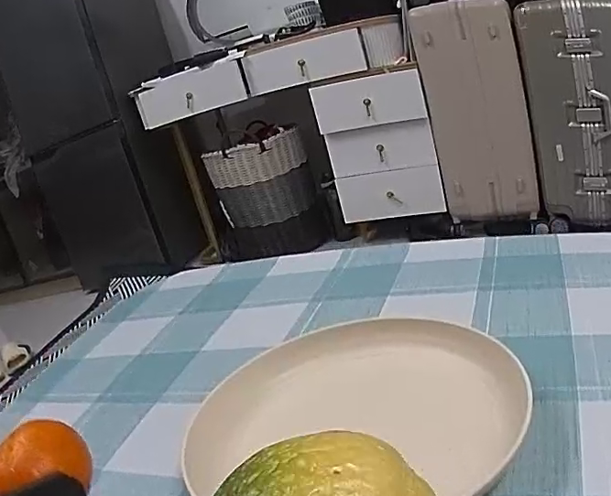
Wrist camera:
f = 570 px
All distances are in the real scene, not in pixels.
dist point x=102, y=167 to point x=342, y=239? 1.04m
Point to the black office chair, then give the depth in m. Not in view
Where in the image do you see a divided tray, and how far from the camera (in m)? No divided tray visible
